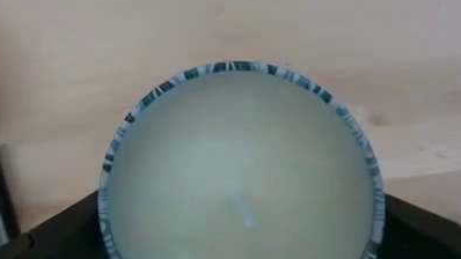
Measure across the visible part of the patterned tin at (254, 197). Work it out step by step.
Physical span ≈ 6.1 cm
Edge pixels: (97, 197), (385, 197)
Span in pixels = 385 - 97 = 288 px
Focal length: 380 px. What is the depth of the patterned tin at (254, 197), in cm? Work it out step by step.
Depth = focal length · physical span / span in pixels = 380 · 6.1 / 288 = 8.0 cm
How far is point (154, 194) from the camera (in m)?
0.084
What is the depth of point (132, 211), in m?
0.084
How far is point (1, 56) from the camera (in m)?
0.153
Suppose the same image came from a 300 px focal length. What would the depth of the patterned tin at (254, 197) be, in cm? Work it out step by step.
Depth = focal length · physical span / span in pixels = 300 · 6.1 / 288 = 6.4 cm
